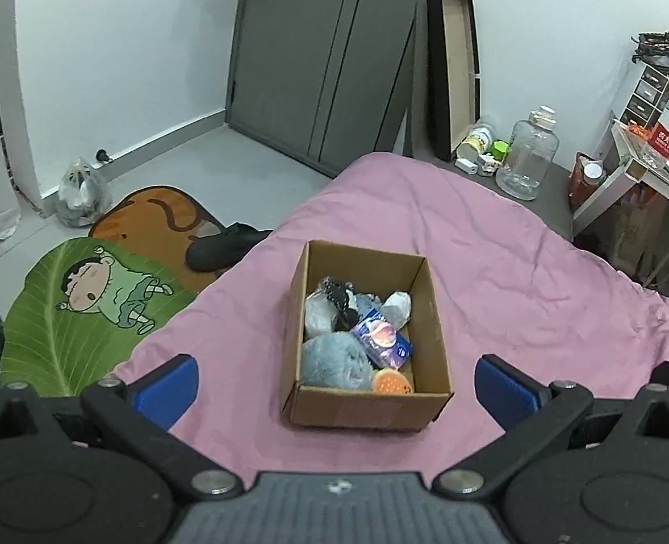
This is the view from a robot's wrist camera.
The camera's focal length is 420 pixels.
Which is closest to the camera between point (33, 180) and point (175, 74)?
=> Comparing how far point (33, 180) and point (175, 74) are from the camera, the nearer is point (33, 180).
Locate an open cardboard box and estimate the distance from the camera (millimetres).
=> (434, 327), 465mm
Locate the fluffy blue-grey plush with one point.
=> (334, 361)
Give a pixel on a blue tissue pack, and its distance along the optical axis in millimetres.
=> (383, 337), 501mm
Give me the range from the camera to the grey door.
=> From where the picture was taken, the grey door is about 1273mm away.
